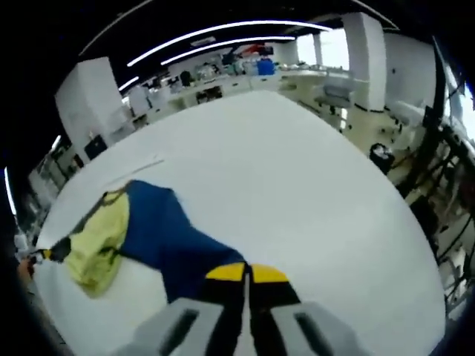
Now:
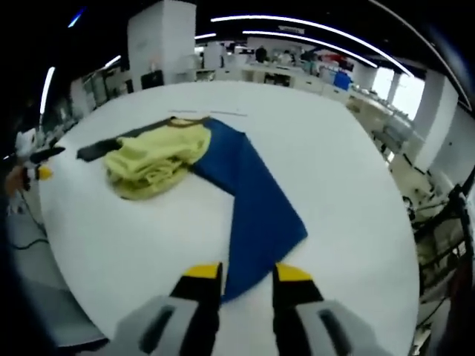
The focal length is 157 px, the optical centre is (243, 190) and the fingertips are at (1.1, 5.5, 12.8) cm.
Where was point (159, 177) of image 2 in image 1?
[100, 274]
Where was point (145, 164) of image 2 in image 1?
[86, 265]
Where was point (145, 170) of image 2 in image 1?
[89, 270]
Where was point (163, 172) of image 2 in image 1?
[100, 268]
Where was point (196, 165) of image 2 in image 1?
[122, 248]
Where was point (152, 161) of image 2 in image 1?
[89, 260]
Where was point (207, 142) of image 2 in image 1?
[126, 217]
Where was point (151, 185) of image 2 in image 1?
[99, 283]
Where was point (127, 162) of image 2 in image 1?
[76, 266]
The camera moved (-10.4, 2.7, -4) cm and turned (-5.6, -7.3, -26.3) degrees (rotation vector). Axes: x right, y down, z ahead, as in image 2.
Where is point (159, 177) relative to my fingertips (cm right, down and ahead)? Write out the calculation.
Match in image 1: (100, 274)
Lens distortion: too large to triangulate
Depth ≈ 21.6 cm
Right of the camera ≈ -13.1 cm
Down from the camera ≈ -1.9 cm
Offset = (right, down, depth) - fingertips = (-13.1, -1.9, 21.6) - (1.1, 5.5, 12.8) = (-14.2, -7.4, 8.8) cm
Between the fingers? no
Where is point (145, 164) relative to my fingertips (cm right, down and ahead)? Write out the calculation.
Match in image 1: (86, 265)
Lens distortion: too large to triangulate
Depth ≈ 20.2 cm
Right of the camera ≈ -15.1 cm
Down from the camera ≈ -4.0 cm
Offset = (right, down, depth) - fingertips = (-15.1, -4.0, 20.2) - (1.1, 5.5, 12.8) = (-16.2, -9.5, 7.4) cm
Between the fingers? no
